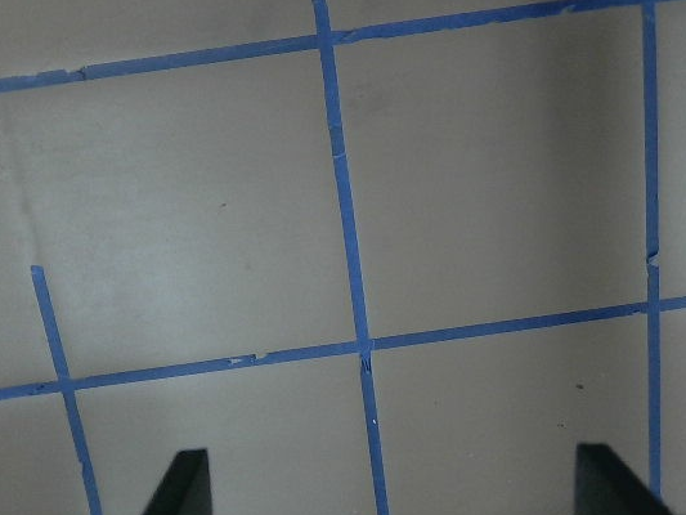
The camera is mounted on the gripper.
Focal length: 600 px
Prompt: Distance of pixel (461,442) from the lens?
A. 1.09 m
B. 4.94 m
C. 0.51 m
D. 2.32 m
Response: C. 0.51 m

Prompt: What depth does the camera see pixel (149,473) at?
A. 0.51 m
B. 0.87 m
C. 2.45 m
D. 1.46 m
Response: A. 0.51 m

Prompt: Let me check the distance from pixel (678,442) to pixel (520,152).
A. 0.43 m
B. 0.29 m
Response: B. 0.29 m

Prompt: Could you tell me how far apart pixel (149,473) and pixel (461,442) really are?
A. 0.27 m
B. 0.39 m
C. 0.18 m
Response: A. 0.27 m

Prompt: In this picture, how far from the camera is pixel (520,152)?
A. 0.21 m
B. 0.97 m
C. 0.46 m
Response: C. 0.46 m

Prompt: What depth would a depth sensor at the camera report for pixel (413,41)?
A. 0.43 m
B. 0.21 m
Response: A. 0.43 m

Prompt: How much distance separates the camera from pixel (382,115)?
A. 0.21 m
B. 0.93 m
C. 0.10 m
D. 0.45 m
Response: D. 0.45 m

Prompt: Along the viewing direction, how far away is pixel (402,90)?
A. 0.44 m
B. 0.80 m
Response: A. 0.44 m

